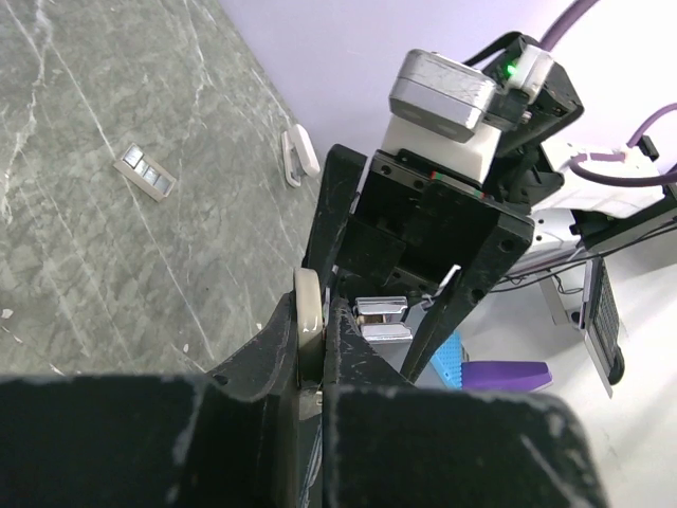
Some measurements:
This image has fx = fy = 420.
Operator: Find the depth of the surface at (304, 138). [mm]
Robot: 664 mm.
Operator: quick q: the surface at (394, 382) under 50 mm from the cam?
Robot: Nope.
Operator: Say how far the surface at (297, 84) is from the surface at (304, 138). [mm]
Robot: 168 mm.
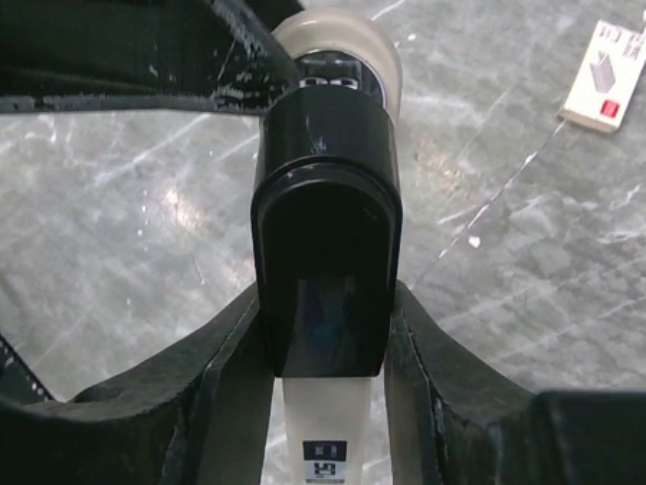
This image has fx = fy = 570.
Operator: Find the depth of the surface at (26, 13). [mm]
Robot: 112 mm.
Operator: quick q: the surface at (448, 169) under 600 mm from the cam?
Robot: Yep.
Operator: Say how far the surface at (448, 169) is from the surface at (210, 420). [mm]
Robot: 264 mm.
